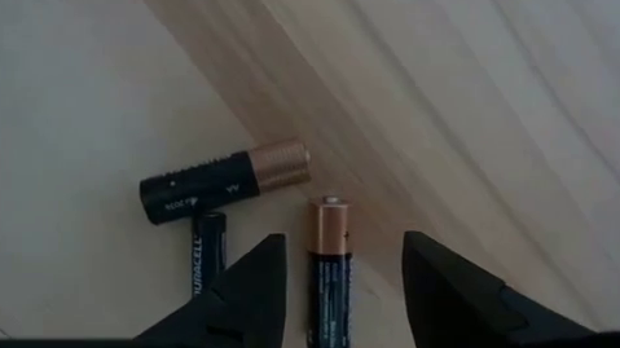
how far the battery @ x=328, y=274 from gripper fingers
0.02 m away.
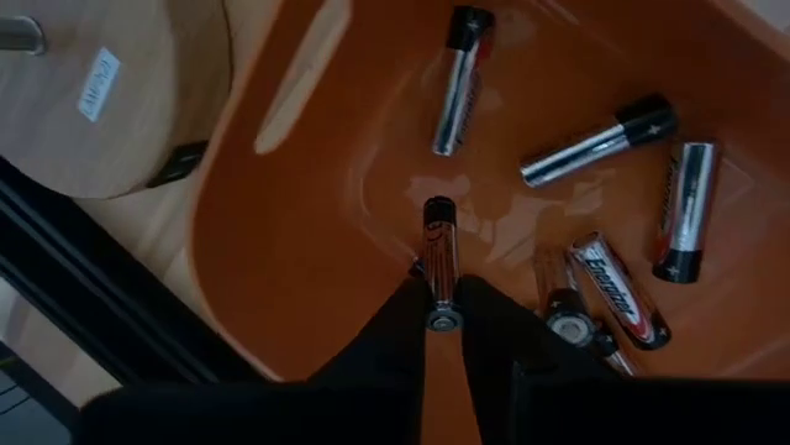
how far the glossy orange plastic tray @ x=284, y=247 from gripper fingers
0.06 m away.
